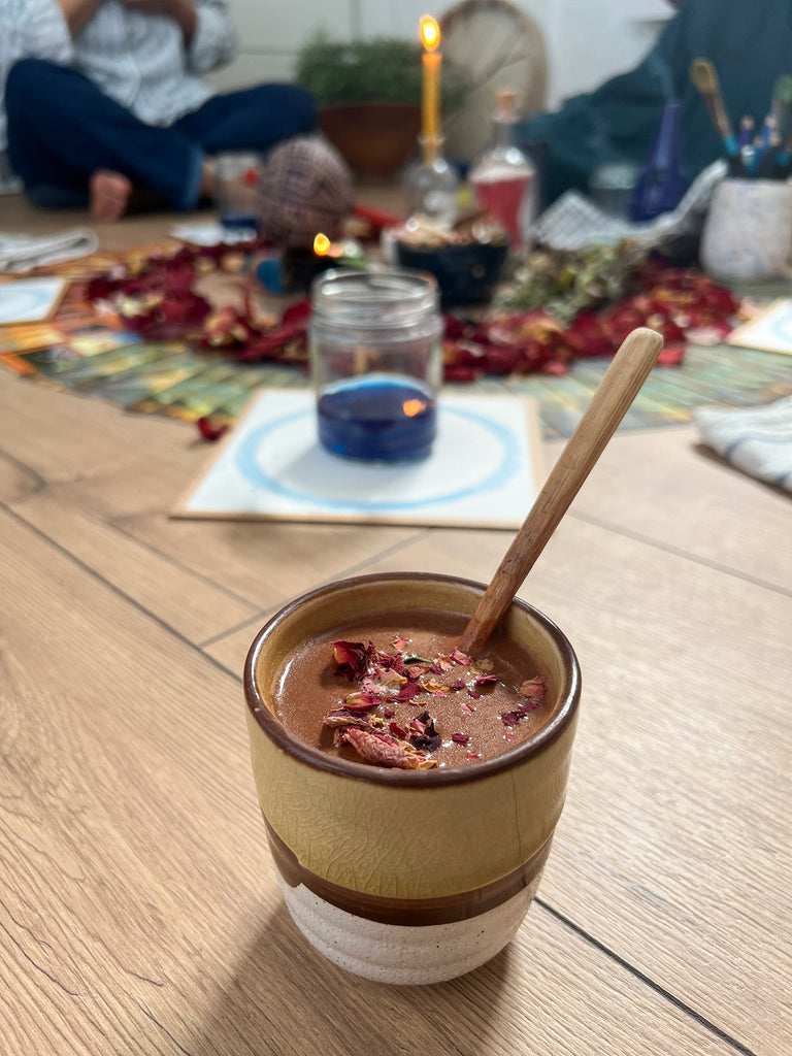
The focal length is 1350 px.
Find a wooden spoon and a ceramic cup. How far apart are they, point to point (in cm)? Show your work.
Wooden spoon: pixel (566, 479), depth ≈ 33.4 cm
Ceramic cup: pixel (400, 823), depth ≈ 31.1 cm
Offset across the image ≈ 9.0 cm
Depth offset = 33.4 - 31.1 = 2.3 cm
Total distance = √(offset across the image² + depth offset²) = √(9.0² + 2.3²) = 9.3 cm
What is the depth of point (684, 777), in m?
0.372
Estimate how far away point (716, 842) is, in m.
0.358
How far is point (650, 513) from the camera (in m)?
0.468
